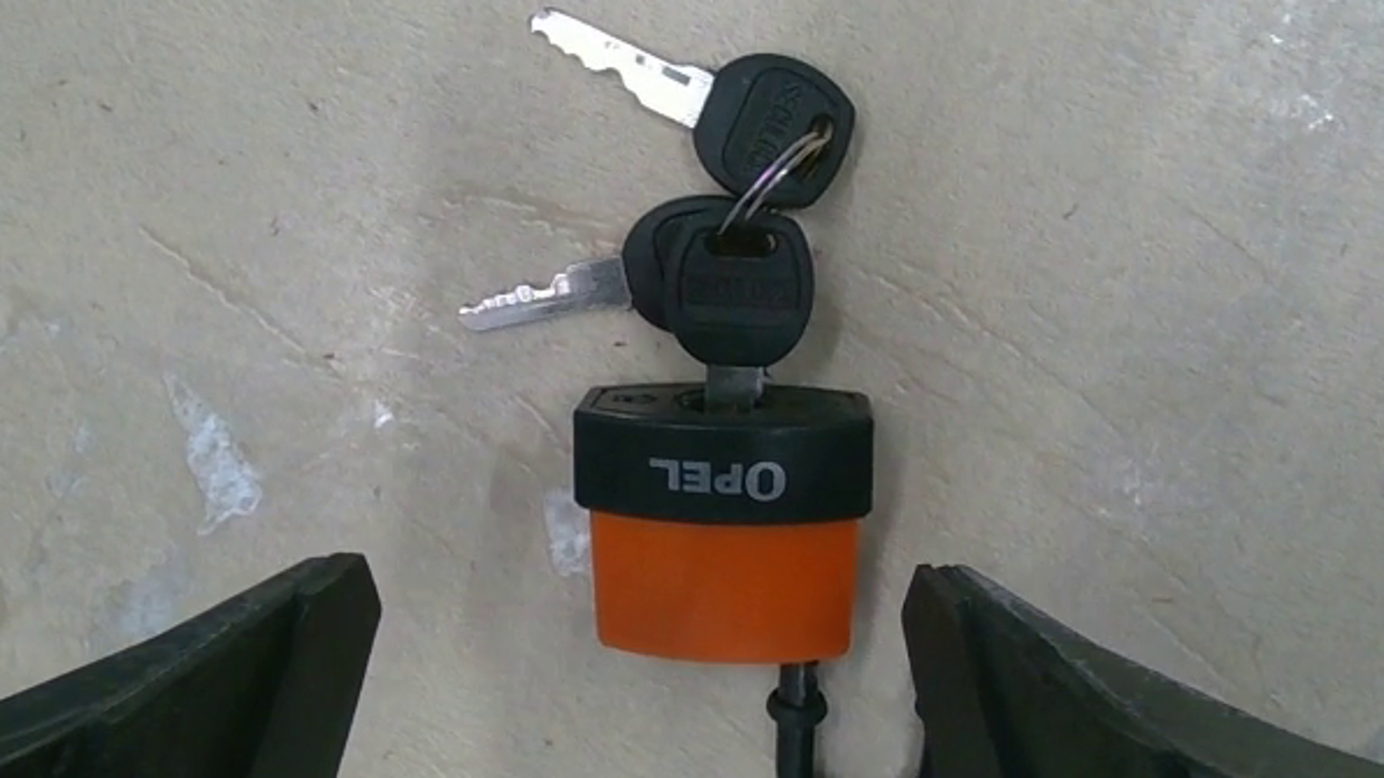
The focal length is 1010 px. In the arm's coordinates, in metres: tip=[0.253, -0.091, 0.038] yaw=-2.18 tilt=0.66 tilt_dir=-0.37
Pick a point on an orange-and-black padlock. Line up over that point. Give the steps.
Orange-and-black padlock: pixel (727, 495)
Where the gripper would land: (650, 567)
Offset right in the image ≈ 0.013 m
Offset up in the image ≈ 0.013 m
Image right, in the arm's axes = (cos(yaw), sin(yaw)) = (cos(-2.18), sin(-2.18)) = (-0.572, -0.820)
Image up, in the arm's axes = (-sin(yaw), cos(yaw)) = (0.820, -0.572)
Move = offset right * image right + offset up * image up = 0.013 * (-0.572, -0.820) + 0.013 * (0.820, -0.572) = (0.003, -0.018) m
New position = tip + move = (0.253, -0.091) + (0.003, -0.018) = (0.256, -0.109) m
Distance to move = sqrt(0.003^2 + (-0.018)^2) = 0.018 m
Lined up before the move (within 0.02 m)? 0.018 < 0.02, so yes
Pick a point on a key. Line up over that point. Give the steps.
Key: pixel (746, 107)
Where the gripper would land: (650, 567)
Offset right in the image ≈ 0.012 m
Offset up in the image ≈ 0.070 m
Image right, in the arm's axes = (cos(yaw), sin(yaw)) = (cos(-2.18), sin(-2.18)) = (-0.572, -0.820)
Image up, in the arm's axes = (-sin(yaw), cos(yaw)) = (0.820, -0.572)
Move = offset right * image right + offset up * image up = 0.012 * (-0.572, -0.820) + 0.070 * (0.820, -0.572) = (0.051, -0.050) m
New position = tip + move = (0.253, -0.091) + (0.051, -0.050) = (0.304, -0.141) m
Distance to move = sqrt(0.051^2 + (-0.050)^2) = 0.071 m
Lined up before the move (within 0.02 m)? 0.071 >= 0.02, so no
